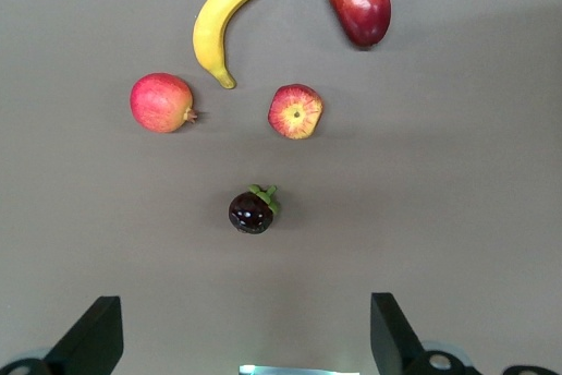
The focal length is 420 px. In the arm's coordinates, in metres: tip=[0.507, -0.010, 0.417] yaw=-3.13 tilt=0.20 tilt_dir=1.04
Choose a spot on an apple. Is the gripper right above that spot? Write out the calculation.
Apple: at (295, 112)
Going straight down, the gripper lands at: (297, 117)
Gap right in the image ≈ -0.003 m
Gap up in the image ≈ 0.006 m
Image right, in the arm's axes = (cos(yaw), sin(yaw)) = (cos(-3.13), sin(-3.13)) = (-1.000, -0.012)
Image up, in the arm's axes = (-sin(yaw), cos(yaw)) = (0.012, -1.000)
Move = gap right × image right + gap up × image up = -0.003 × (-1.000, -0.012) + 0.006 × (0.012, -1.000) = (0.003, -0.006) m
Target = tip + move = (0.507, -0.010) + (0.003, -0.006) = (0.510, -0.016) m
Distance to move = √(0.003² + (-0.006)²) = 0.007 m
Lined up (within 0.02 m)? 0.007 < 0.02, so yes
